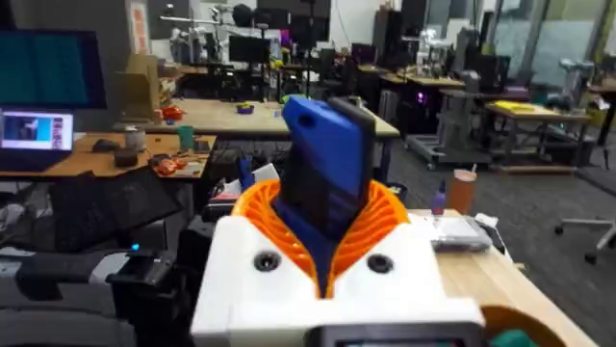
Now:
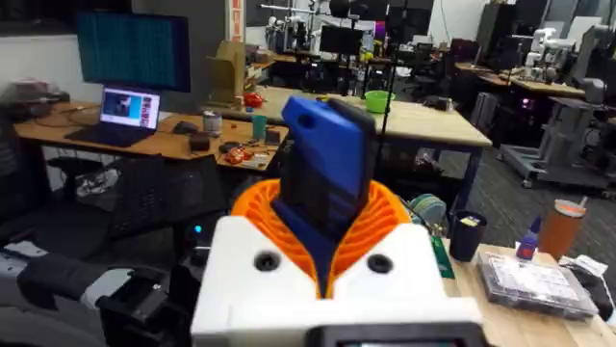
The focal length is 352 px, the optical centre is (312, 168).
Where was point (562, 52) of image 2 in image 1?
[444, 51]
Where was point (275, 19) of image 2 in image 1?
[179, 31]
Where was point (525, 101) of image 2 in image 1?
[420, 95]
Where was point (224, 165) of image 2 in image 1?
[159, 176]
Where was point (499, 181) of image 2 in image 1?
[408, 167]
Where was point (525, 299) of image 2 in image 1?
[442, 241]
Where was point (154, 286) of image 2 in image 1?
[155, 260]
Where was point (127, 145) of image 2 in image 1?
[42, 169]
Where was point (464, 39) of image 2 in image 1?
[362, 43]
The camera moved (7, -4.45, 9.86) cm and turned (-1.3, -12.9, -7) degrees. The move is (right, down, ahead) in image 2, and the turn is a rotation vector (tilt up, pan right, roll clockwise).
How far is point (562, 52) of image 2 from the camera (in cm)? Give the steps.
In image 1: (444, 51)
Lens distortion: small
Corrected for the turn = (444, 51) rotated by (1.3, 12.9, 7) degrees = (563, 51)
Shift in x = 563 - 562 = 1 px, too small to triangulate
Estimated depth ≈ 448.7 cm
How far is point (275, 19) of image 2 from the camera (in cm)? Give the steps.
In image 1: (179, 31)
Lens distortion: small
Corrected for the turn = (179, 31) rotated by (1.3, 12.9, 7) degrees = (280, 19)
Shift in x = 280 - 275 = 5 px, too small to triangulate
Estimated depth ≈ 558.6 cm
